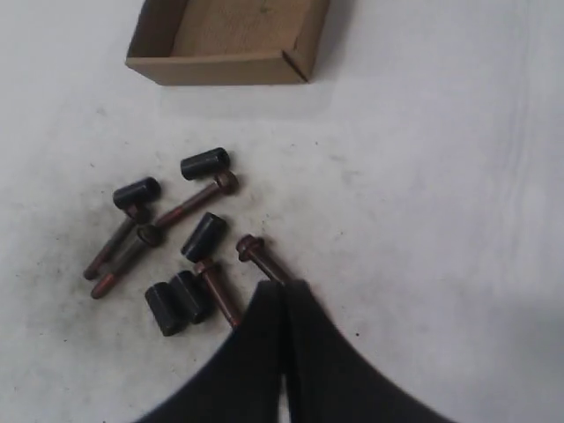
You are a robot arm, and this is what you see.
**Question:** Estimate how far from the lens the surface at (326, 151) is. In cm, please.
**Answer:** 30.7

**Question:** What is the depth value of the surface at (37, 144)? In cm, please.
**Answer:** 46.3

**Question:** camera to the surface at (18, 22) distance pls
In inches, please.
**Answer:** 22.9

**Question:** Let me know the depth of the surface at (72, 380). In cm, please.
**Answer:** 33.7

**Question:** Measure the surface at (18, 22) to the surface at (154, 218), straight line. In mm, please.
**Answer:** 419

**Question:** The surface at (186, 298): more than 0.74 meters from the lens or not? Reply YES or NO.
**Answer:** NO

